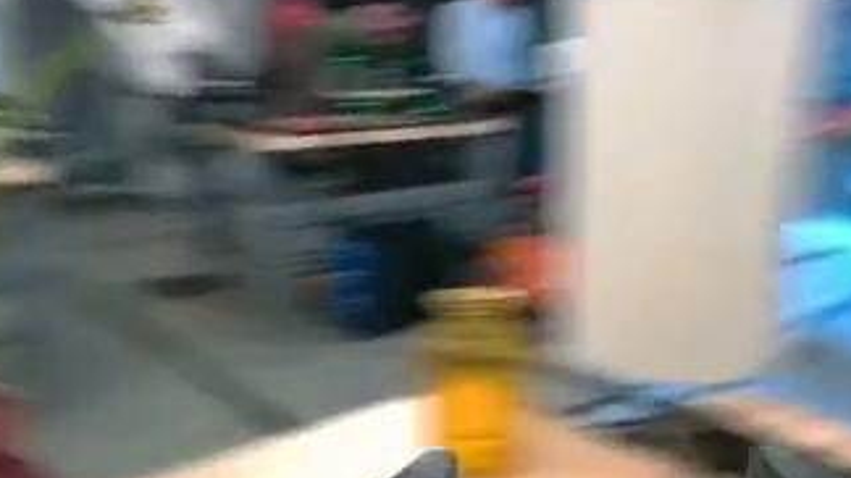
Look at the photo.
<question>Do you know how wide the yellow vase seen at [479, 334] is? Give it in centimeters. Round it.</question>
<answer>That'd be about 5cm.</answer>
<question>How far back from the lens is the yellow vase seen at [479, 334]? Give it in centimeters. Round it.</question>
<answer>I'd say 46cm.</answer>
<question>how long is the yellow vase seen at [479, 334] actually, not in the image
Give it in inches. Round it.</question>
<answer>Probably 4in.</answer>
